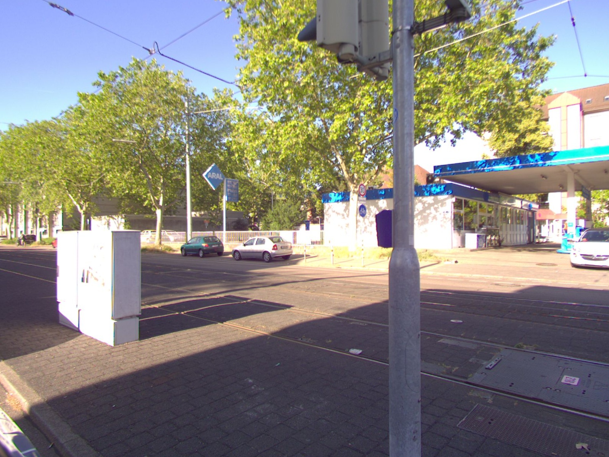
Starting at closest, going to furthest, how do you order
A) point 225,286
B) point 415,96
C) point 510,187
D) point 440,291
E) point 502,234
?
point 415,96 → point 440,291 → point 225,286 → point 510,187 → point 502,234

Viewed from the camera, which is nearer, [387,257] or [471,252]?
[387,257]

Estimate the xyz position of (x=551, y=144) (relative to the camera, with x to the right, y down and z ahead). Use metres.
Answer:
(30.98, -10.28, 48.44)

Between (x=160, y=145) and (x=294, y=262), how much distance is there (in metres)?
21.9

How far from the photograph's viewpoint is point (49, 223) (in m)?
64.1

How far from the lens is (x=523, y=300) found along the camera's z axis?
756 cm

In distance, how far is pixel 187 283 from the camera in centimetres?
1061

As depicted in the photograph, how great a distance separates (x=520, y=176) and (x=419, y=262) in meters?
10.4

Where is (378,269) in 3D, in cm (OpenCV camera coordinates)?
(323, 174, 1676)

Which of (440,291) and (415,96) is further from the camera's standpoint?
(440,291)

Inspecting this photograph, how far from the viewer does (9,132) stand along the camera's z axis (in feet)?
164

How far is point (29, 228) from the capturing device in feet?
243

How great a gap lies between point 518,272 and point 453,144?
28.2ft

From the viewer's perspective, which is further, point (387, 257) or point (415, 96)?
point (387, 257)

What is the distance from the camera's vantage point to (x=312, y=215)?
72058 millimetres

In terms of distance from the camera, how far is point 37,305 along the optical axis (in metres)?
7.52

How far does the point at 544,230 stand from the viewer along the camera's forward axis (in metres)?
50.0

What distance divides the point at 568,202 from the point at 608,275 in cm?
4398

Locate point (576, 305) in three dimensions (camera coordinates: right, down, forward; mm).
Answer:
(4920, 1356, 6976)

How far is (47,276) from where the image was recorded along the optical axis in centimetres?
1288

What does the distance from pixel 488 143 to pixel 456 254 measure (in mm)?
37840

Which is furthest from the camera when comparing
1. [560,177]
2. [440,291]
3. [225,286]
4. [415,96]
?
[560,177]

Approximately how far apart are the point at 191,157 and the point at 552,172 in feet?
92.3
